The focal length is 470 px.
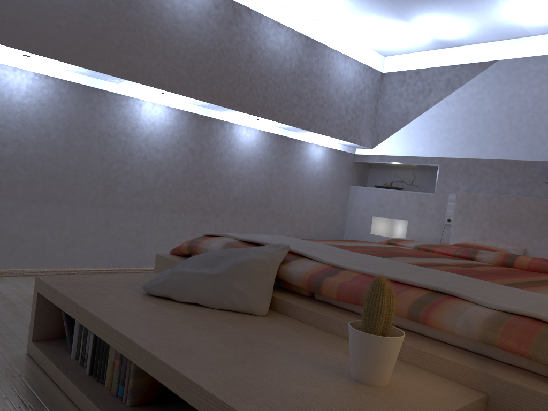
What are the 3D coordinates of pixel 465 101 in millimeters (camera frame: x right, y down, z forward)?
(1802, -975, 4471)

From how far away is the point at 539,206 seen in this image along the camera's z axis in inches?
151

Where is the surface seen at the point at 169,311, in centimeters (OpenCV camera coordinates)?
(-35, 36, 160)

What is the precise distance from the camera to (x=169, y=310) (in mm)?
1619

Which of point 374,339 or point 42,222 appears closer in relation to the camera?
point 374,339

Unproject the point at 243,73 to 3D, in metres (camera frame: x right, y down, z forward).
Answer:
(-0.25, -1.07, 3.86)

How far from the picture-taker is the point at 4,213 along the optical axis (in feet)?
9.75

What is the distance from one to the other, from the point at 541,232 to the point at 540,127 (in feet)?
2.92

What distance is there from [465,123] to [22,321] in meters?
3.94

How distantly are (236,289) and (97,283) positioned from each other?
0.58m

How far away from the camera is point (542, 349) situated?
1.23m

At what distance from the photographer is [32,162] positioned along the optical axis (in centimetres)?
305

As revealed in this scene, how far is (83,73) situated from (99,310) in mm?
2167

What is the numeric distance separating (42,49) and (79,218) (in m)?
1.13

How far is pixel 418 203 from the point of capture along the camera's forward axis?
15.5 feet

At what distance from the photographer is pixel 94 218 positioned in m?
3.37

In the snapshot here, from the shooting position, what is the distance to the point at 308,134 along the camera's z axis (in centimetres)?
470

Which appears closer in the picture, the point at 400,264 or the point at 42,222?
the point at 400,264

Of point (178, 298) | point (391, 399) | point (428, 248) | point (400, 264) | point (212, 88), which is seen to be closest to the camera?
point (391, 399)

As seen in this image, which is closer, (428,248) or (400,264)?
(400,264)

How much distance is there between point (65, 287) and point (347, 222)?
3944 millimetres

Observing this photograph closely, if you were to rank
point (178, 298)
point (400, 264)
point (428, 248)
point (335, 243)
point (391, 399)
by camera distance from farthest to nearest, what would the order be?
point (428, 248) > point (335, 243) > point (400, 264) > point (178, 298) > point (391, 399)

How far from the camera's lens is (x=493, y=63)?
14.1 feet
